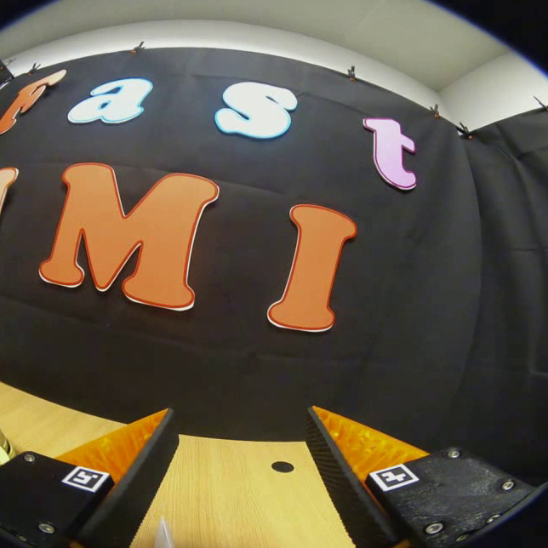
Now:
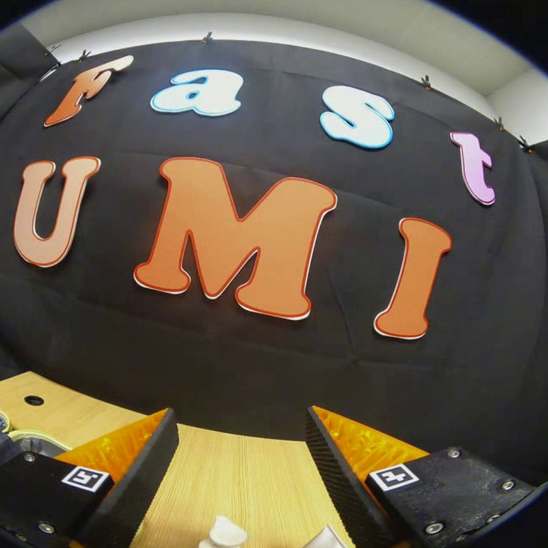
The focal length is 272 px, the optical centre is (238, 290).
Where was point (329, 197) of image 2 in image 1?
[211, 189]
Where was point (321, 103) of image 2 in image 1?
[220, 100]
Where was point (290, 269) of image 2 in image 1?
[172, 260]
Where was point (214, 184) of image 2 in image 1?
[105, 185]
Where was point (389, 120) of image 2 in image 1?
[289, 110]
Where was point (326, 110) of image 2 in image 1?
[223, 106]
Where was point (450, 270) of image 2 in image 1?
[357, 257]
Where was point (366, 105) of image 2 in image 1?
[267, 98]
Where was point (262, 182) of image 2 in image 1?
[149, 180]
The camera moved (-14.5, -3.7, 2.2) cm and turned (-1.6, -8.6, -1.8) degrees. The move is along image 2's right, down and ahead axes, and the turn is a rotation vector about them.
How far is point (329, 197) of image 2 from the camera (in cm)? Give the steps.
In image 1: (211, 189)
Lens distortion: too large to triangulate
Depth ≈ 48.6 cm
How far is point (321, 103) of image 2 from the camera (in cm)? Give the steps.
In image 1: (220, 100)
Lens distortion: too large to triangulate
Depth ≈ 47.2 cm
